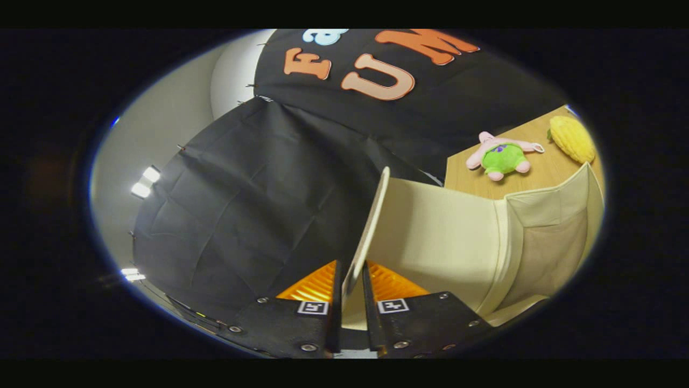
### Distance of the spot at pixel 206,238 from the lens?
About 513 mm.

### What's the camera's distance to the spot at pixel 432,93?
About 514 mm.

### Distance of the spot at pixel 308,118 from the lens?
About 816 mm.

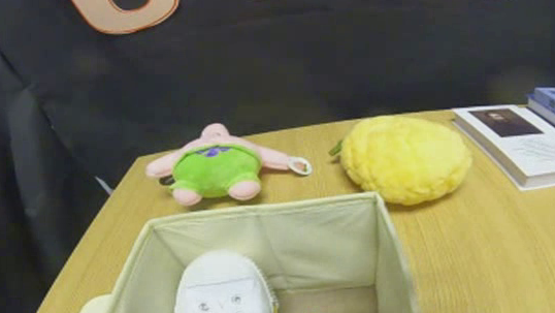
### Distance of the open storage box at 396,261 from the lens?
About 191 mm.

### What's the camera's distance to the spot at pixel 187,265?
About 272 mm.

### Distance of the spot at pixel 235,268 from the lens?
About 243 mm.

